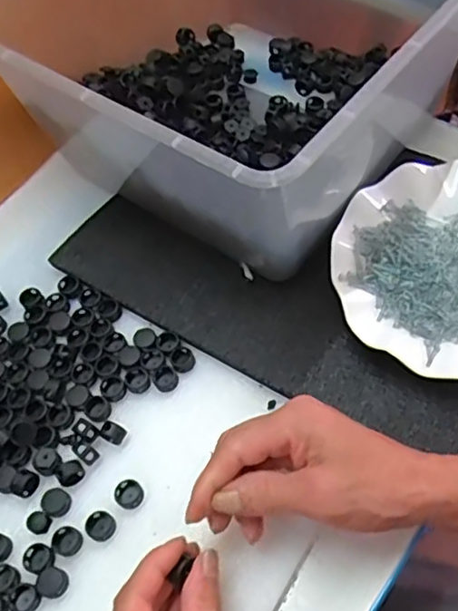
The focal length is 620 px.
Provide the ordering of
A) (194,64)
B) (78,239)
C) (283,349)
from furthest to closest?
(194,64) → (78,239) → (283,349)

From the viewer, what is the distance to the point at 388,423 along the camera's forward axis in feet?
1.315

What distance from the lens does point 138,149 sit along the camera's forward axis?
0.414m

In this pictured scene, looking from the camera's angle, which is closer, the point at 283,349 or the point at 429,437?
the point at 429,437

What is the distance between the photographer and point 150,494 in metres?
0.406

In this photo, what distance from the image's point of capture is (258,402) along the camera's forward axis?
1.413ft

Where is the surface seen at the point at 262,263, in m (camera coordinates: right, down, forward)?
(0.025, -0.031, 0.459)

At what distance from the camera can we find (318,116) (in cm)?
54.4

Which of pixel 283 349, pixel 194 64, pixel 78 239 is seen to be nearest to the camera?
pixel 283 349

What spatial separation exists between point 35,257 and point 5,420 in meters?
0.144

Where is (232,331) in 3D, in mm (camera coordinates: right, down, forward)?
(3, 19, 454)

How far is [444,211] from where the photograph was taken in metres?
0.471

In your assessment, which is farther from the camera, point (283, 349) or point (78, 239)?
point (78, 239)

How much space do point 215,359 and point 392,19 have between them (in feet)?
1.215

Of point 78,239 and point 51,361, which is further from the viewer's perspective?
point 78,239

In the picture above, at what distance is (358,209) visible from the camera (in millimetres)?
466

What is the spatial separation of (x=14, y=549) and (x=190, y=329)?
18.2 cm

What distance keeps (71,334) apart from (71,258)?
0.228 ft

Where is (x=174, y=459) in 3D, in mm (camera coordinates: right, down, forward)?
(-36, 102, 415)

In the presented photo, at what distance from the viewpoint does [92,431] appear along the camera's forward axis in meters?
0.432

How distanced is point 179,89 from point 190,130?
0.206ft

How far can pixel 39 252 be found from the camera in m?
0.526

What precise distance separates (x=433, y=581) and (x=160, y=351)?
0.937ft
